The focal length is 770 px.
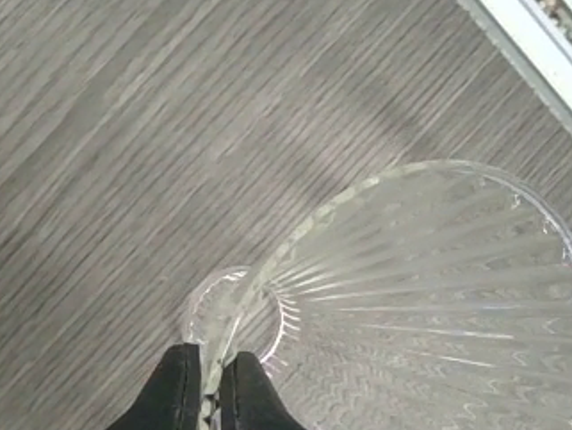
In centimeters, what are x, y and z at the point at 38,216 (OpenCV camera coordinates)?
(-6.7, 0.1, 20.3)

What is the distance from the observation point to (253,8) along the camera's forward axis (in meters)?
0.215

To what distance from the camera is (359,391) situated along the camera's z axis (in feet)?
0.630

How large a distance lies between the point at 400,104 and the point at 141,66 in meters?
0.074

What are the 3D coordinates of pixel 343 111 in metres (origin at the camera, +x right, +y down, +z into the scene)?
(0.016, -0.029, 0.223)

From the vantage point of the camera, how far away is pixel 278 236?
22.0 cm

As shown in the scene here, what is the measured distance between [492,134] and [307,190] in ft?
0.192

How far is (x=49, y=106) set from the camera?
20.3cm

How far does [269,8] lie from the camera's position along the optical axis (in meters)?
0.216

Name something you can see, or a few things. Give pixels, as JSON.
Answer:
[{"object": "clear ribbed glass dripper", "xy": [449, 327]}]

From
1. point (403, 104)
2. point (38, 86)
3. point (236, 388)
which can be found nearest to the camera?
point (236, 388)

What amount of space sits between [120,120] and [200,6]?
1.48 inches

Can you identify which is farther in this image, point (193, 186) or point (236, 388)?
point (193, 186)

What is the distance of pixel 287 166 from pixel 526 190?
0.071 metres

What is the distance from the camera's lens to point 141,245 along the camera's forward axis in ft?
0.690

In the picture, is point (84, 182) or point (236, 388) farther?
point (84, 182)

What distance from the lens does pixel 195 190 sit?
21.3cm

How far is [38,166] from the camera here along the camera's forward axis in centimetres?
20.3
